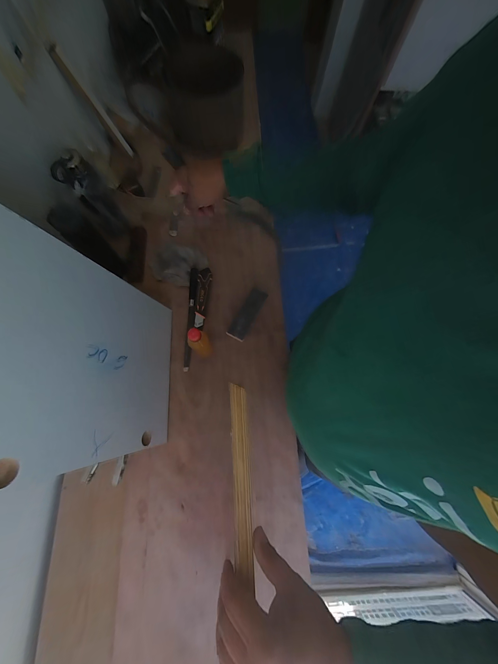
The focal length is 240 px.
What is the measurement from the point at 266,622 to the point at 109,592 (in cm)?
63.0

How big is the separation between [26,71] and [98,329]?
0.62 meters

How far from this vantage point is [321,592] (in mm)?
1045

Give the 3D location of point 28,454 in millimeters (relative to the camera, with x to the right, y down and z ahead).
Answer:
(-586, 325, 630)

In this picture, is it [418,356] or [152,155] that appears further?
[152,155]

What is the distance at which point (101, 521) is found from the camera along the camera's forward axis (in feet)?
1.96

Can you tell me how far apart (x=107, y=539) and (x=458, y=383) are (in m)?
0.82

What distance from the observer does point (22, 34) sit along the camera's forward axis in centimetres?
53.4

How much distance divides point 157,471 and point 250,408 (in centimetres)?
29.8

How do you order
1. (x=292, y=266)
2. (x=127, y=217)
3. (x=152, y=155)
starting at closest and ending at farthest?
(x=127, y=217) → (x=152, y=155) → (x=292, y=266)

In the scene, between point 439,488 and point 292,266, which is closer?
point 439,488

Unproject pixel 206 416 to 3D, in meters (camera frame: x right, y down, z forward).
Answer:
(-0.120, 0.238, 0.668)

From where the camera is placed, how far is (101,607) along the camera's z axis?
56.4cm

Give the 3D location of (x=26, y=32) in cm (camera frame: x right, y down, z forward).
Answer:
(-51.0, -68.9, 54.5)

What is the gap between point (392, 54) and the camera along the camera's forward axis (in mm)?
1110

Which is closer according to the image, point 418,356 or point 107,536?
point 418,356

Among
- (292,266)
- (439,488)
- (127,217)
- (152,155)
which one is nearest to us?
(439,488)

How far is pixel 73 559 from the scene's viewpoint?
0.56 meters

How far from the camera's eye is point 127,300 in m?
0.60

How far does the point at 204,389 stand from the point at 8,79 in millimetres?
844

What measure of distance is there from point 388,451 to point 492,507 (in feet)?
0.22

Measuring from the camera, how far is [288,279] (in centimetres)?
144.8

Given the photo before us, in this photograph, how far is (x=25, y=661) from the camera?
549 mm
